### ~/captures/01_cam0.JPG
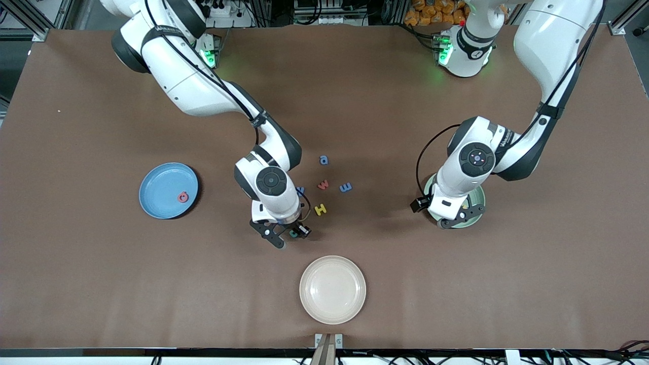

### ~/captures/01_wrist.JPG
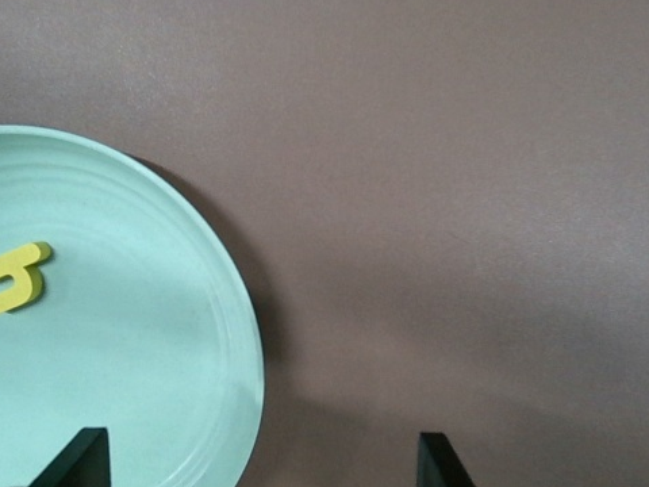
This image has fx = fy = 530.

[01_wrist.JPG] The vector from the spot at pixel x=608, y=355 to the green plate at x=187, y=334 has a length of 190 mm.
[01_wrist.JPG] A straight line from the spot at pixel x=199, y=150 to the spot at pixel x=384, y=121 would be 81 mm long.
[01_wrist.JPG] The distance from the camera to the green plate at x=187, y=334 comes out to 231 mm.
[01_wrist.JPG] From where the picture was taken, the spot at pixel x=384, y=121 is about 227 mm away.
